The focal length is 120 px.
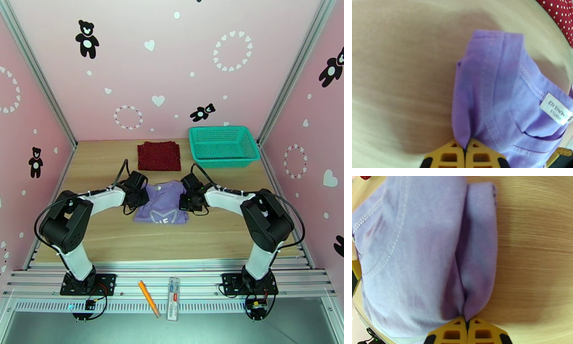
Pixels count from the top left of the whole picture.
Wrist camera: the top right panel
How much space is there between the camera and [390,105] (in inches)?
2.82

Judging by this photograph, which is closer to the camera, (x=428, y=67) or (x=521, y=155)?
(x=428, y=67)

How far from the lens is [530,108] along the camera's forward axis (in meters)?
0.11

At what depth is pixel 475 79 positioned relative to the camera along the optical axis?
8.4 cm

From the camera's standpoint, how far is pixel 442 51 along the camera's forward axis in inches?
3.05

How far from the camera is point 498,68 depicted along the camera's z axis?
0.288 ft

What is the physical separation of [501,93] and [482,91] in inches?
0.71

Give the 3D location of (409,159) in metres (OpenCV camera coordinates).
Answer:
(-0.051, 0.068, 0.082)

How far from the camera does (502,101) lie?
0.308 feet

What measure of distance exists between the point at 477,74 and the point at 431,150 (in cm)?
7.5

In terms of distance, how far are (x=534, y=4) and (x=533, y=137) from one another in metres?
0.17

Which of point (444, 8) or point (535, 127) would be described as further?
point (535, 127)

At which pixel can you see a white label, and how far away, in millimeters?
(555, 108), 113 millimeters

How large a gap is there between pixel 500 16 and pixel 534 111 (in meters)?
0.10

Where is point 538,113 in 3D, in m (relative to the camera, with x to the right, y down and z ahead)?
(0.089, 0.032, 0.114)

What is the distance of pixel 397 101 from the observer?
7.3cm

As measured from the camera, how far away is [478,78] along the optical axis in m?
0.09

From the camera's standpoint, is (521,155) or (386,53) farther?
(521,155)
